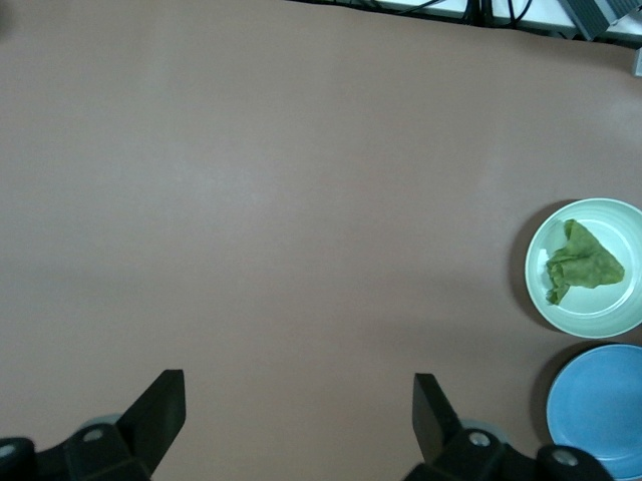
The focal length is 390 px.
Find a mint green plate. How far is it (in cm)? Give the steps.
Pixel: (605, 311)
Endpoints: (583, 200), (583, 337)
Size in pixels = 337 - 200 = 137 px
True size ~ 19.5 cm
Depth = focal length * true size / size in pixels = 390 * 19.5 / 137 = 55.5 cm
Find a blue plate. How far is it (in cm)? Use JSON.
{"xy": [594, 408], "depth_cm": 56.7}
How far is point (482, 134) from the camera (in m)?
0.568
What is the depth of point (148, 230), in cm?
58.7
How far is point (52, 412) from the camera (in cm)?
59.9
